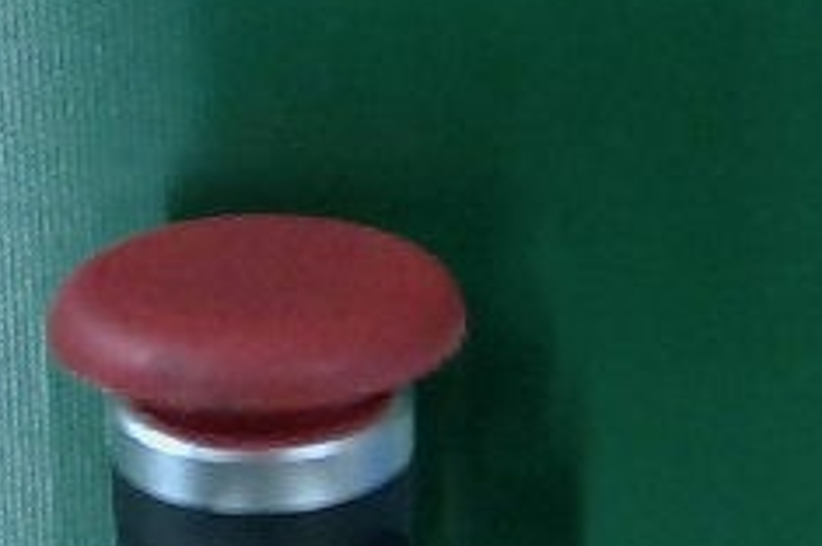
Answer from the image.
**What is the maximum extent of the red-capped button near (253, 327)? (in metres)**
0.039m

